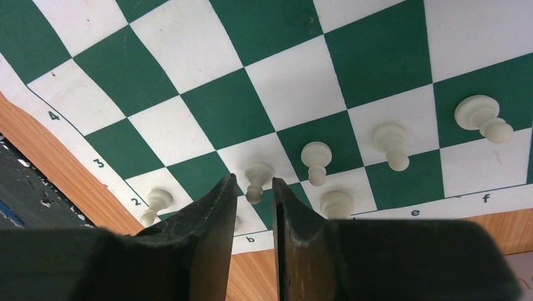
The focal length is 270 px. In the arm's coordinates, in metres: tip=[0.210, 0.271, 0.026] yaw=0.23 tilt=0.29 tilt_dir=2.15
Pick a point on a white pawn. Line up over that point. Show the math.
White pawn: at (478, 109)
Spot straight below the gripper: (254, 172)
Gap right in the image ≈ 0.099 m
Gap up in the image ≈ 0.048 m
Image right, in the arm's axes = (cos(yaw), sin(yaw)) = (cos(0.23), sin(0.23)) = (0.974, 0.228)
Image up, in the arm's axes = (-sin(yaw), cos(yaw)) = (-0.228, 0.974)
Move = gap right × image right + gap up × image up = 0.099 × (0.974, 0.228) + 0.048 × (-0.228, 0.974) = (0.085, 0.069) m
Goal = tip + move = (0.210, 0.271) + (0.085, 0.069) = (0.295, 0.340) m
Length of the move = √(0.085² + 0.069²) = 0.109 m
Lined up already (within 0.02 m)? 0.109 ≥ 0.02, so no
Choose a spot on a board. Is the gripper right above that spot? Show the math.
Board: at (180, 89)
Spot straight below the gripper: (254, 172)
Gap right in the image ≈ -0.036 m
Gap up in the image ≈ 0.049 m
Image right, in the arm's axes = (cos(yaw), sin(yaw)) = (cos(0.23), sin(0.23)) = (0.974, 0.228)
Image up, in the arm's axes = (-sin(yaw), cos(yaw)) = (-0.228, 0.974)
Move = gap right × image right + gap up × image up = -0.036 × (0.974, 0.228) + 0.049 × (-0.228, 0.974) = (-0.046, 0.040) m
Goal = tip + move = (0.210, 0.271) + (-0.046, 0.040) = (0.164, 0.311) m
Length of the move = √((-0.046)² + 0.040²) = 0.061 m
Lined up (within 0.02 m)? 0.061 ≥ 0.02, so no
